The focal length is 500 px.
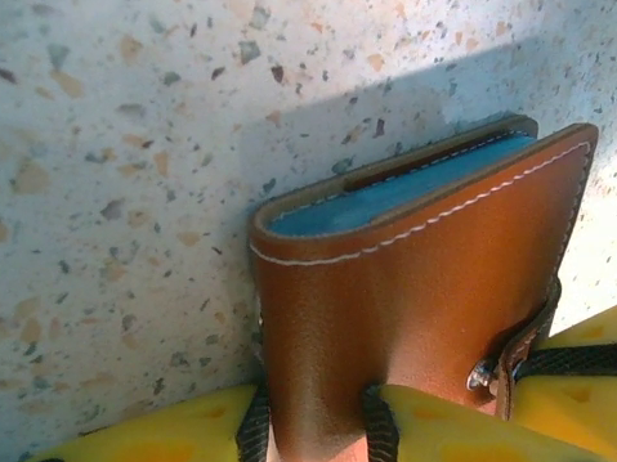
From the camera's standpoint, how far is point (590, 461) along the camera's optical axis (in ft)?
0.203

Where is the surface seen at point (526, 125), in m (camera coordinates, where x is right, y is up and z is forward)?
(0.050, 0.025, 0.115)

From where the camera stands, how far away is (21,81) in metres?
0.051

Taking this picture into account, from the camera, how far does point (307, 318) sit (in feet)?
0.243

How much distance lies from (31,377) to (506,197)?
0.256 feet

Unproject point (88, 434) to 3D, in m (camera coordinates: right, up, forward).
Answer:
(-0.032, -0.029, 0.072)

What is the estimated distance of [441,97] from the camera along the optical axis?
0.095 m

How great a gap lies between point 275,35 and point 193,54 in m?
0.012

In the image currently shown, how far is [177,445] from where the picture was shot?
69mm

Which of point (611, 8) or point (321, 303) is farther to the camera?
point (611, 8)

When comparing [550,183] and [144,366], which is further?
[550,183]

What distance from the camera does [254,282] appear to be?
8.2 cm

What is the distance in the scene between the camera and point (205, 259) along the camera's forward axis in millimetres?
74

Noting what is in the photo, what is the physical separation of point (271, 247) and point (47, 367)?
0.033 m

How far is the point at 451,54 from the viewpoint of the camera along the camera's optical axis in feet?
0.301

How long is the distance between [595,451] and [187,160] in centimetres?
8.4

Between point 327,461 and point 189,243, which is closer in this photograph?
point 189,243

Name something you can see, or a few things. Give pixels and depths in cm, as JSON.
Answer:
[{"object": "teal strip", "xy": [394, 188], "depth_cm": 8.5}, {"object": "card holder", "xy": [414, 267], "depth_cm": 7.9}]
